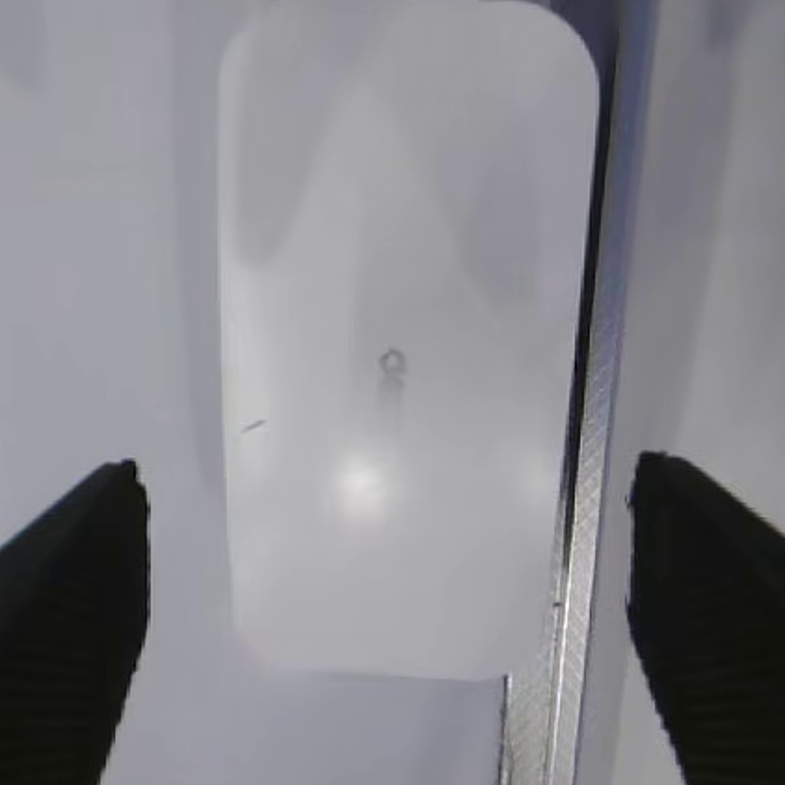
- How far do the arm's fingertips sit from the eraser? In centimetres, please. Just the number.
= 4.9
